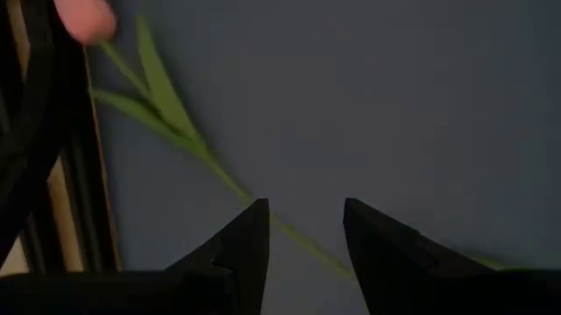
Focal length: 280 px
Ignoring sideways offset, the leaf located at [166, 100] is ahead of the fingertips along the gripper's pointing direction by thirteen centimetres.
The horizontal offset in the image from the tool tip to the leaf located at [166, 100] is ten centimetres left.
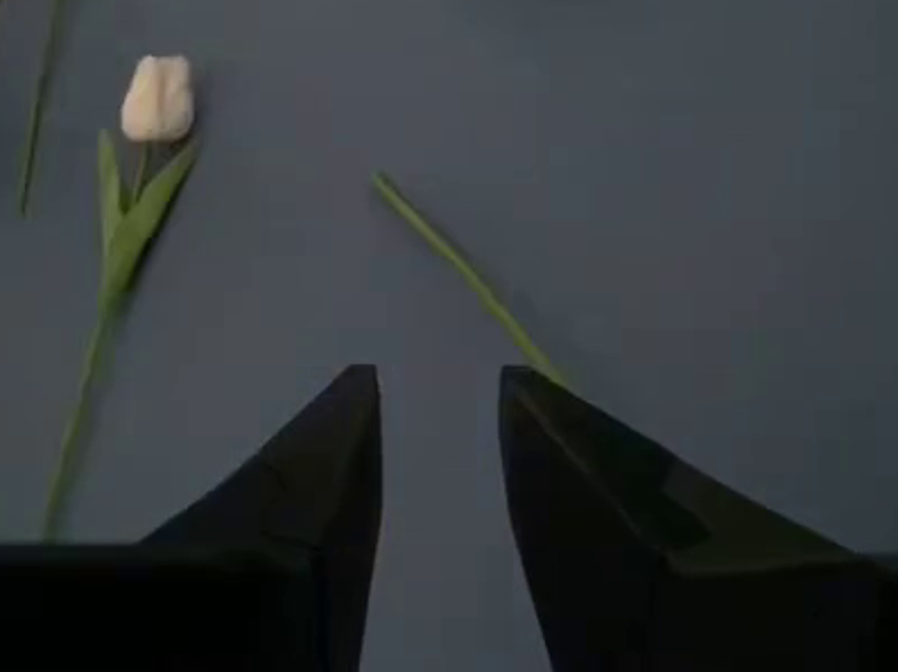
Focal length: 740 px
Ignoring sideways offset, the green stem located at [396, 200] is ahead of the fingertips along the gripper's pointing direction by seventeen centimetres.
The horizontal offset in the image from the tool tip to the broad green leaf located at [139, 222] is thirteen centimetres left.
